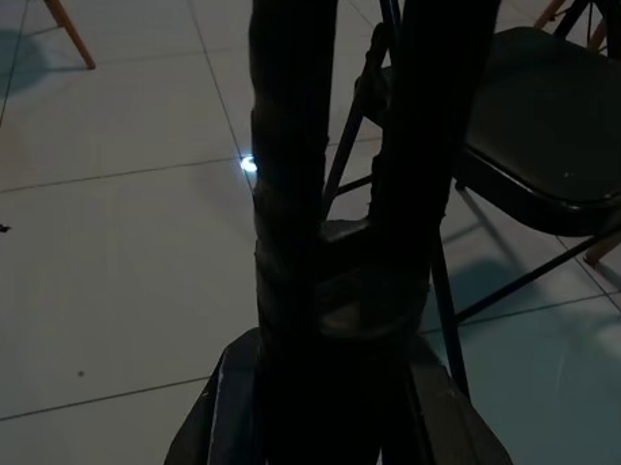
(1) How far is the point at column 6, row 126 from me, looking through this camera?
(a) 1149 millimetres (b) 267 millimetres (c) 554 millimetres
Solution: (a)
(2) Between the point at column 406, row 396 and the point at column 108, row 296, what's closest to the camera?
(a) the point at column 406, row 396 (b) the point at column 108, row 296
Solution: (a)
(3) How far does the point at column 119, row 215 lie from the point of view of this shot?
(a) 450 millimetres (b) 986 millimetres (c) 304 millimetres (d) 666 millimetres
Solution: (b)
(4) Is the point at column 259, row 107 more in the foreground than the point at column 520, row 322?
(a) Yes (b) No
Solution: (a)
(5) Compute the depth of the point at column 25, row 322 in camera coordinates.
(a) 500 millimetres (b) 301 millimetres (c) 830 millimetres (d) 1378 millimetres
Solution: (c)
